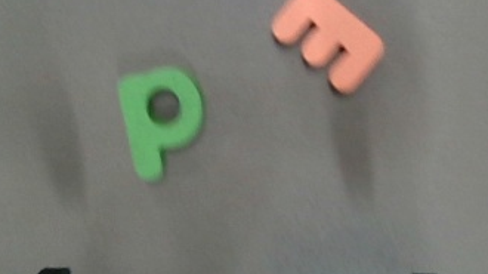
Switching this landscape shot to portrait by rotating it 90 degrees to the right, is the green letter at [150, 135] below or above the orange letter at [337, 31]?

above

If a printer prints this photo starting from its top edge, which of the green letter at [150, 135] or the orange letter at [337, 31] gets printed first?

the orange letter

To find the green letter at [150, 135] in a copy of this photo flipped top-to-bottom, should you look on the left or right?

left

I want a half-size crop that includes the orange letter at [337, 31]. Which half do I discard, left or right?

left

